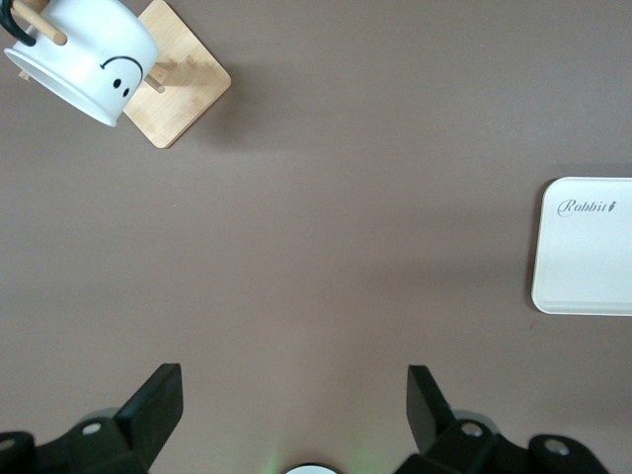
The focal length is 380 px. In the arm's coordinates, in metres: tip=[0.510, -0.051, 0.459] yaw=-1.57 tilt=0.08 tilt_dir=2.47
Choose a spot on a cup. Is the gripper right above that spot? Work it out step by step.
Cup: pixel (100, 68)
Where the gripper would land: (326, 236)
Error right in the image ≈ -0.181 m
Error up in the image ≈ 0.187 m
Image right, in the arm's axes = (cos(yaw), sin(yaw)) = (cos(-1.57), sin(-1.57)) = (0.001, -1.000)
Image up, in the arm's axes = (-sin(yaw), cos(yaw)) = (1.000, 0.001)
Move = error right × image right + error up × image up = -0.181 × (0.001, -1.000) + 0.187 × (1.000, 0.001) = (0.187, 0.181) m
Goal = tip + move = (0.510, -0.051) + (0.187, 0.181) = (0.697, 0.130) m
Length of the move = √(0.187² + 0.181²) = 0.260 m
Lined up (within 0.02 m)? 0.260 ≥ 0.02, so no
